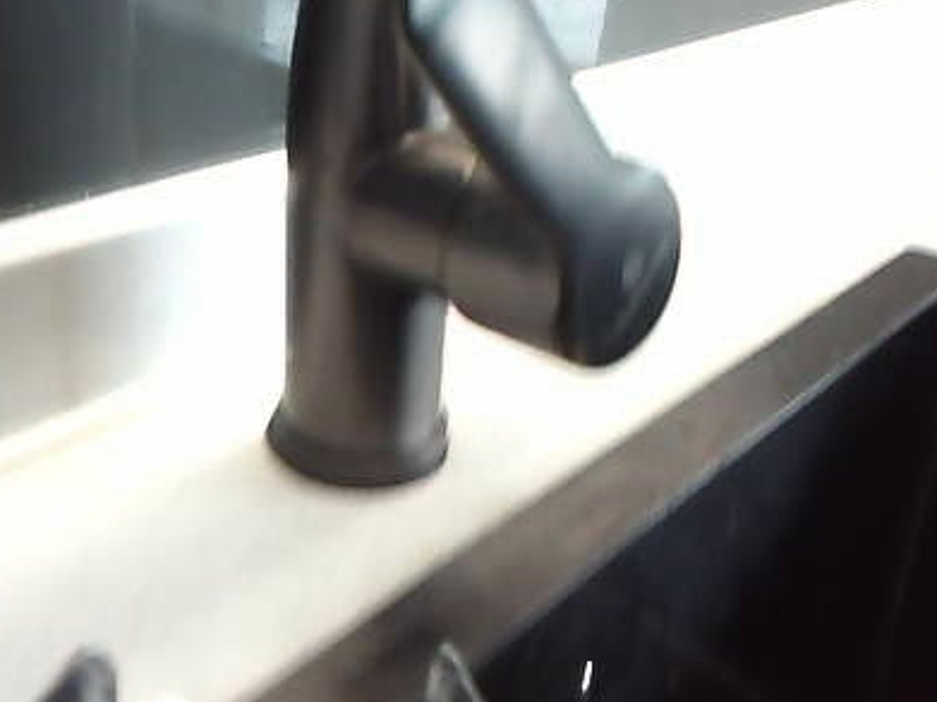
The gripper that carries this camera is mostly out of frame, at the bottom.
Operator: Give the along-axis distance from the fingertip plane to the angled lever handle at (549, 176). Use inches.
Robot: 4.1 in or so.
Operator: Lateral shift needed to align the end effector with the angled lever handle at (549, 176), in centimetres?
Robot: For the angled lever handle at (549, 176): 3.8 cm to the right.
